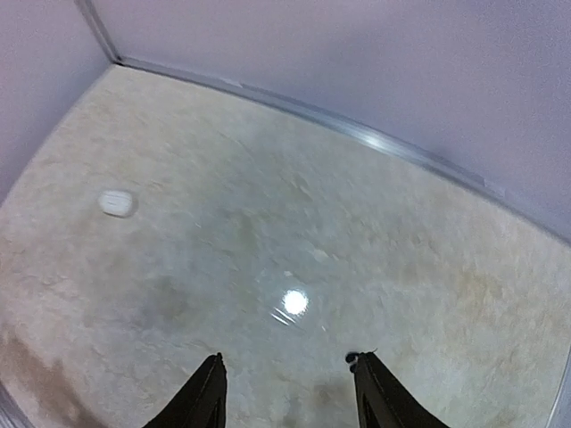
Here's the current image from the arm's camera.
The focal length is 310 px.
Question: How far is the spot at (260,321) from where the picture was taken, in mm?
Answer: 367

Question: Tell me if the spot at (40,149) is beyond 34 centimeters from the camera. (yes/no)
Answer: Yes.

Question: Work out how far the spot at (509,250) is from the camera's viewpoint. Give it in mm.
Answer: 376

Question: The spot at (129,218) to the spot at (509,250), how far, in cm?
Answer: 59.4

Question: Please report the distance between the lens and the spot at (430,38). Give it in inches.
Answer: 11.6

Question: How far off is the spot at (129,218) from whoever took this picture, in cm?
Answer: 44.0

